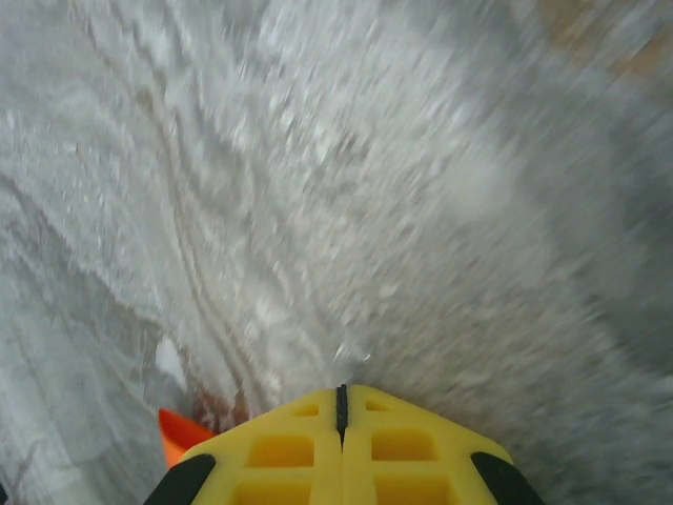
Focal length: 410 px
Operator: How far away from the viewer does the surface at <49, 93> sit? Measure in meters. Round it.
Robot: About 0.18 meters.
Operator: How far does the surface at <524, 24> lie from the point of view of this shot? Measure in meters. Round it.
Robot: About 0.06 meters.
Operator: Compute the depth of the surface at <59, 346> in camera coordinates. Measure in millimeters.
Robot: About 233 millimeters.
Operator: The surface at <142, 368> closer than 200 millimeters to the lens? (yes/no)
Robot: Yes.
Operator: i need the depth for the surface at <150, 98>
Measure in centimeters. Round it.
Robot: About 13 centimeters.
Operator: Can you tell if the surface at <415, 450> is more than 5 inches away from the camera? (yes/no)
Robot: No.
